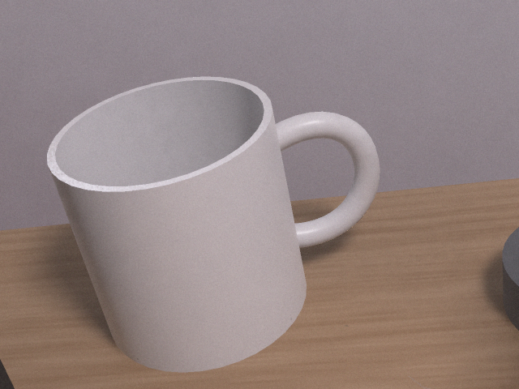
In this photo, of the spot at pixel 241,160 and the spot at pixel 298,281, the more distant one is the spot at pixel 298,281.
As the crow flies, the mug at 202,229 to the spot at pixel 52,128 is 19.1 inches.
The difference in camera distance, the spot at pixel 413,244 minus the mug at 202,229, is 2.8 inches.
Looking through the camera, the spot at pixel 240,195 is about 10.5 inches away.
